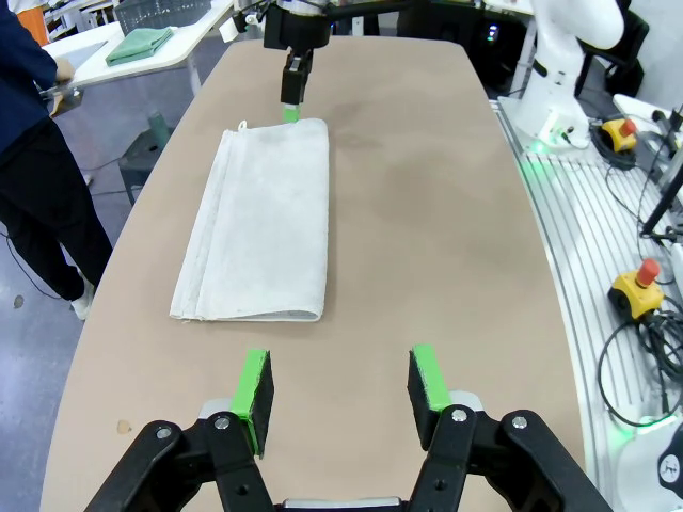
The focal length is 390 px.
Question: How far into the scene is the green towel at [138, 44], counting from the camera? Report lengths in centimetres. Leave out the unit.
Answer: 88

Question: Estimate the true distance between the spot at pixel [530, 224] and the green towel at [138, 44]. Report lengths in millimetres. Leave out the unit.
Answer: 1095

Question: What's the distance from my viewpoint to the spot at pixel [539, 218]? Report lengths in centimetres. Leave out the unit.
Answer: 69

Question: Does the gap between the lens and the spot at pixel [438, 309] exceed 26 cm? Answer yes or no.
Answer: Yes.

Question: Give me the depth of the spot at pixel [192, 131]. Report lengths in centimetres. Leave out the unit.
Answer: 64

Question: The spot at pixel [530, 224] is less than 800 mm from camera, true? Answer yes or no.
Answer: Yes.

